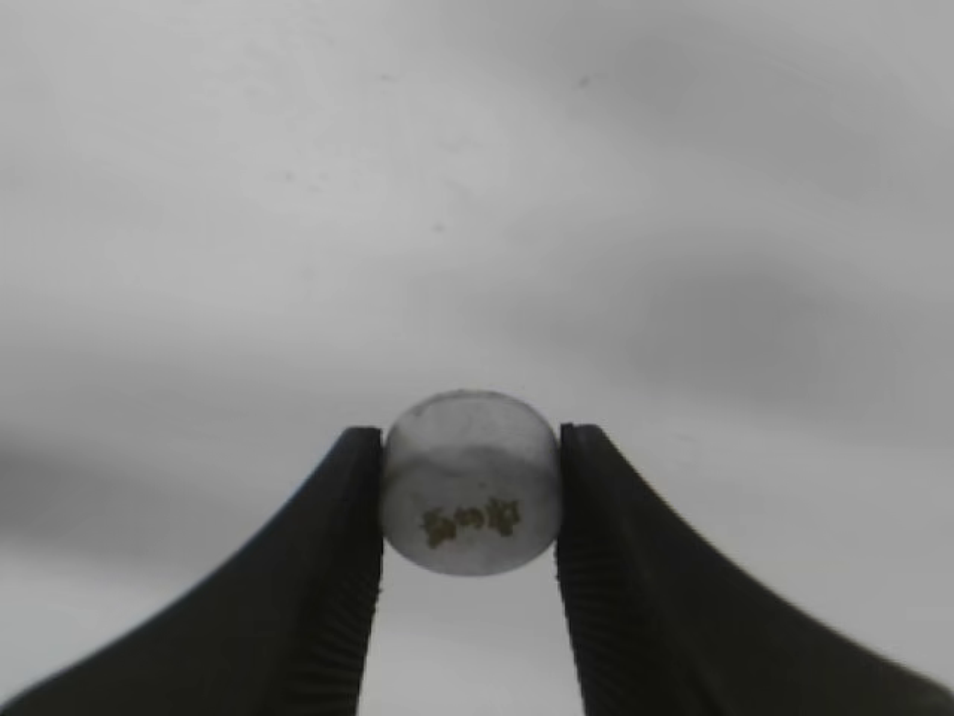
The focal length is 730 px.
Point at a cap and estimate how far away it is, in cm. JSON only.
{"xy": [470, 484], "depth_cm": 10.7}
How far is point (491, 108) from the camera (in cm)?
22.4
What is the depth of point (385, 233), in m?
0.237
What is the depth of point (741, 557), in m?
0.289
